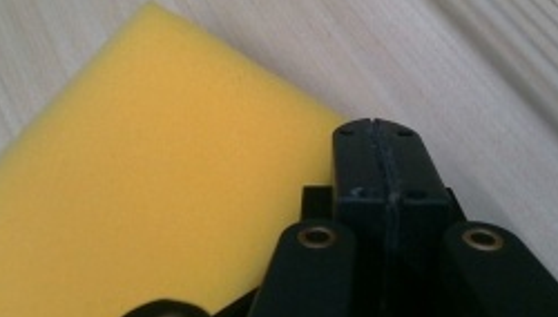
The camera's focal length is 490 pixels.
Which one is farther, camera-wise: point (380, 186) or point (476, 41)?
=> Point (476, 41).
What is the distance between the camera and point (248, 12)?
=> 15.5 cm.
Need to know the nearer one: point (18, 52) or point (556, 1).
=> Point (556, 1).
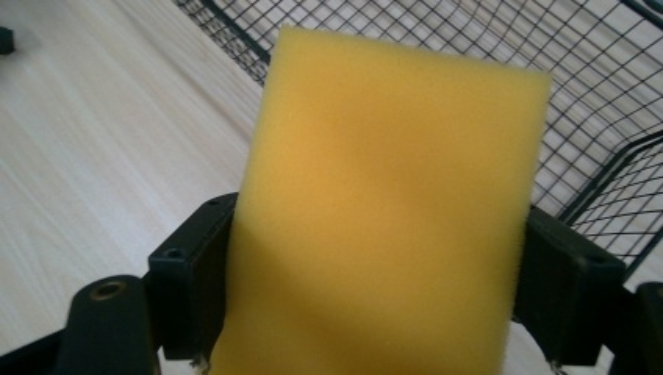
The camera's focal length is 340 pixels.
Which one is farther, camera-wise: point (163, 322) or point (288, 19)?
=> Point (288, 19).
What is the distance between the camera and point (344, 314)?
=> 7.8 cm.
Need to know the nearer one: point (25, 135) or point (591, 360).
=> Point (591, 360).
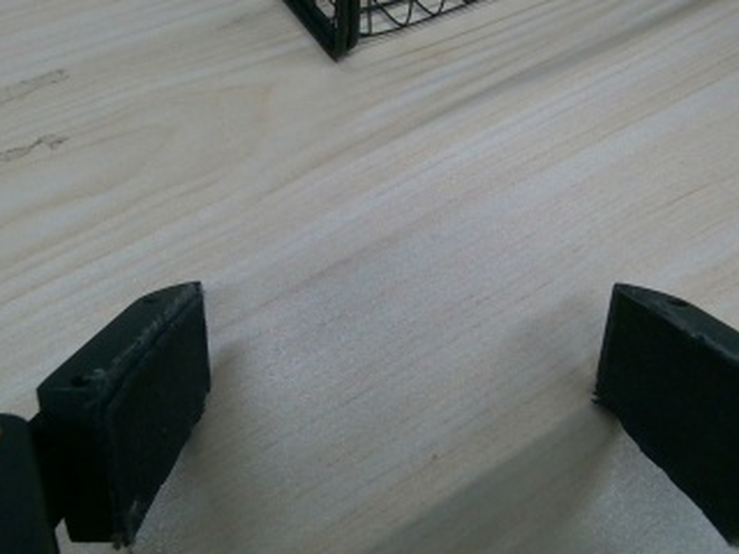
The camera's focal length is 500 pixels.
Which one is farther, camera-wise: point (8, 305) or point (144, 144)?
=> Point (144, 144).
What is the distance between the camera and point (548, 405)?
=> 10.9 cm.
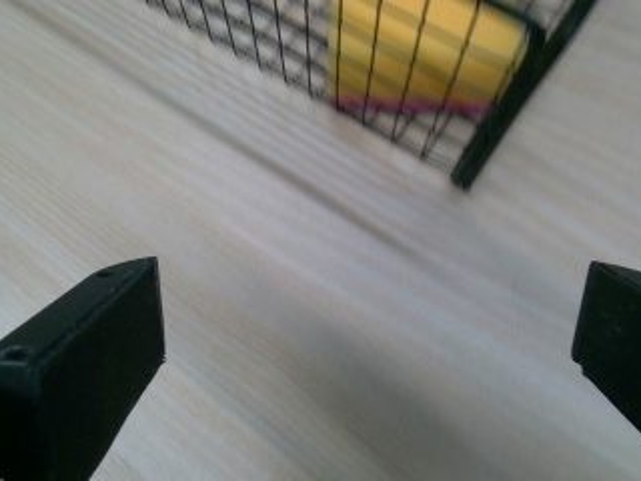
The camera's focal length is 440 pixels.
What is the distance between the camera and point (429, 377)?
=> 14.3 cm.
